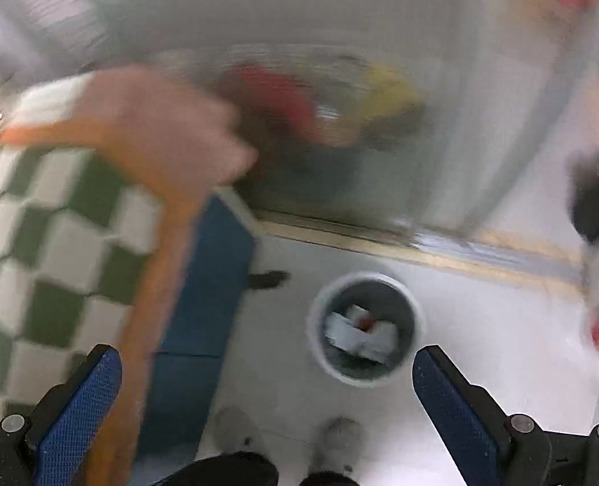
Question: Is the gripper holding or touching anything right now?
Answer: No, nothing is between its open fingers.

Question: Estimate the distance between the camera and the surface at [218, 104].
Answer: Somewhere near 0.530 meters.

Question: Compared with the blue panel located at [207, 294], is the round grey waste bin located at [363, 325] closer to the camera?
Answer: No.

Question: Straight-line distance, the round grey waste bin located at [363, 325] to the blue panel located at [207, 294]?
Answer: 0.404 meters or so.

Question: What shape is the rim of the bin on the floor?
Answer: Round

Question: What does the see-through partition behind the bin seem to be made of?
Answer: It seems to be made of glass or clear plastic.

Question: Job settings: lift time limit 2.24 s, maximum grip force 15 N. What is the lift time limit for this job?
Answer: 2.24 s

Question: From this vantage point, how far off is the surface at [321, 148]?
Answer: 0.682 meters.

